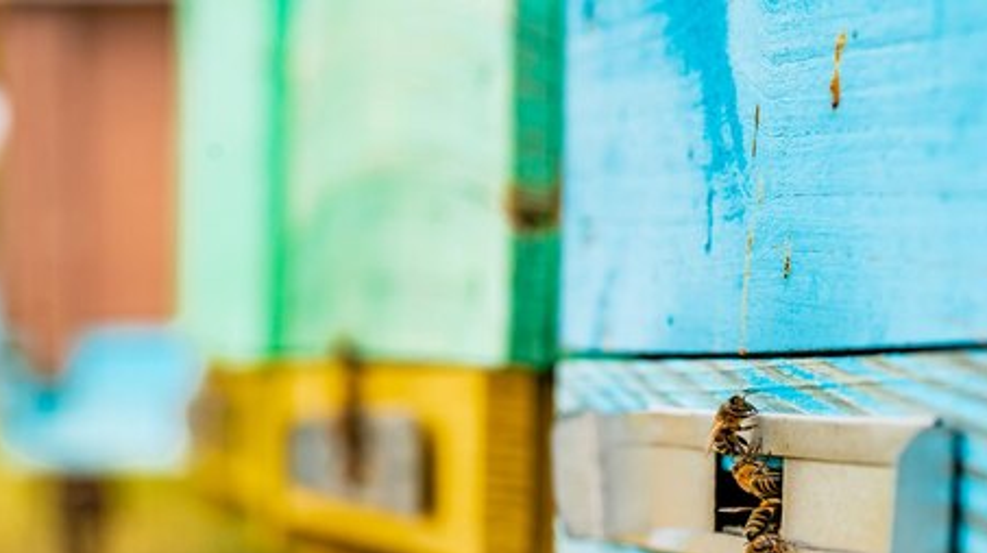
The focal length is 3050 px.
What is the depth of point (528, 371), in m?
0.89
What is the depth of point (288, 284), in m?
1.10
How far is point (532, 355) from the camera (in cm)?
88.7
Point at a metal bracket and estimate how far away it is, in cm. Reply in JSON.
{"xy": [824, 497], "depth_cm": 66.0}
